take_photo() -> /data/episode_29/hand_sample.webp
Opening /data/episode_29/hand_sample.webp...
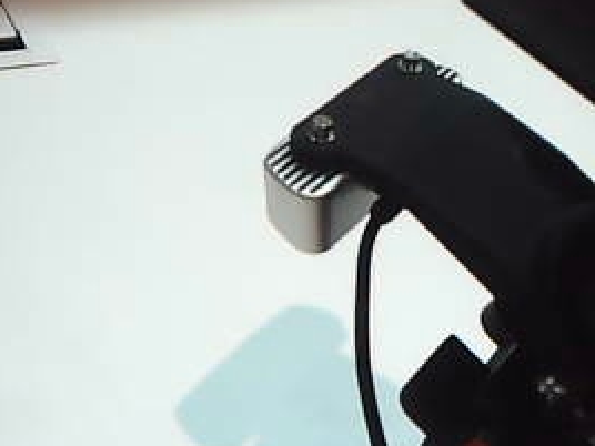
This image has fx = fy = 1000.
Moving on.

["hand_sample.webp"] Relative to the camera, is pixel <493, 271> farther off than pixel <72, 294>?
No
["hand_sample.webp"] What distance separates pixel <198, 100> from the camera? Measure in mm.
Around 508 mm
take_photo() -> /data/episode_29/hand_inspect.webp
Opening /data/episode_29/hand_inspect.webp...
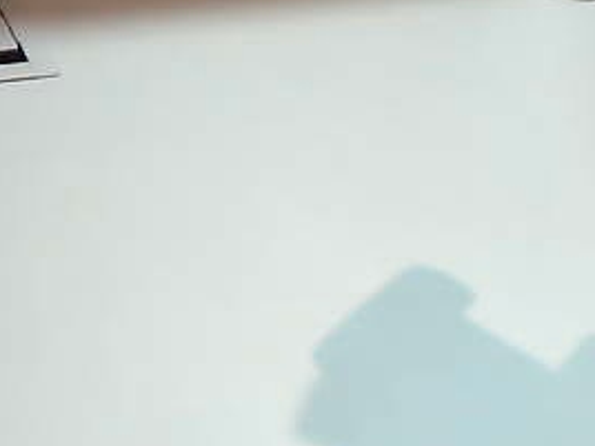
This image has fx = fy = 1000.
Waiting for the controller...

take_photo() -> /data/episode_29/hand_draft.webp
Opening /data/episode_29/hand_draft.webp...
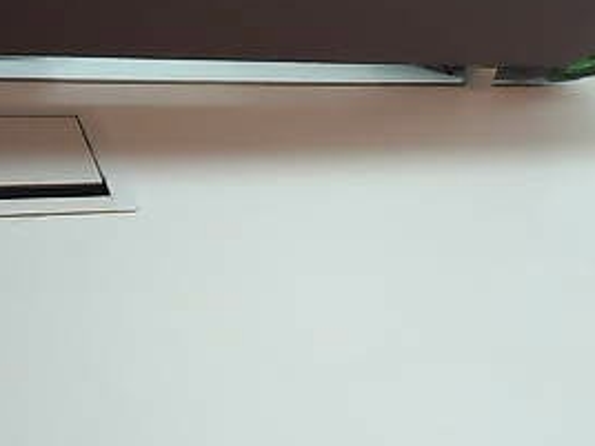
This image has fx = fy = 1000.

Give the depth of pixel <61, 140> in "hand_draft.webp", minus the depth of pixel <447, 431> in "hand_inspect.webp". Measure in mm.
234 mm
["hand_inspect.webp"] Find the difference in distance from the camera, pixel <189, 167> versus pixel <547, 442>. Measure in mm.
Around 109 mm
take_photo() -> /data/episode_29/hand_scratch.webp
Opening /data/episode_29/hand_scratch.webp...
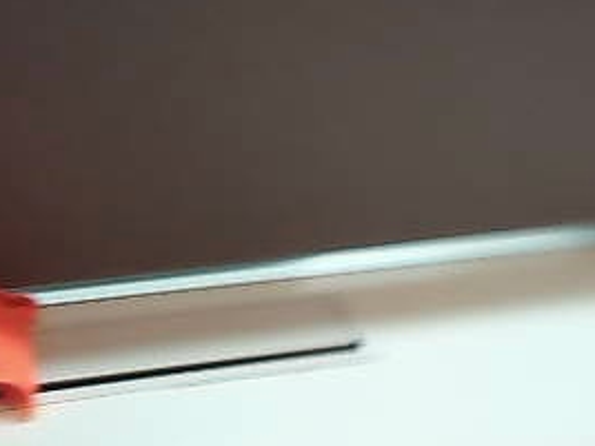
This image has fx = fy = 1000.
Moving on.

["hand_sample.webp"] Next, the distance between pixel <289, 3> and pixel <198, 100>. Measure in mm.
Around 127 mm
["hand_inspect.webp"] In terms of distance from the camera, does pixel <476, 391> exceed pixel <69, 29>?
No
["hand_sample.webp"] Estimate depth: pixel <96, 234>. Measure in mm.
Around 420 mm
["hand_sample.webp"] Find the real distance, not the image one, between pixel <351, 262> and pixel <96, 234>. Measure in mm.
Around 107 mm
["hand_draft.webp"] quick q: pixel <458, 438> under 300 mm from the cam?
No
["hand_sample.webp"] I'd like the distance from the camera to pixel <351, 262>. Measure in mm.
Around 423 mm
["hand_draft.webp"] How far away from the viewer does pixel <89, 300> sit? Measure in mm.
Around 475 mm
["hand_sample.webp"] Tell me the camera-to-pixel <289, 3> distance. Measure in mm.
Around 605 mm
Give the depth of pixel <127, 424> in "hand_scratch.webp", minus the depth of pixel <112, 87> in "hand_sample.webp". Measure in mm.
93 mm
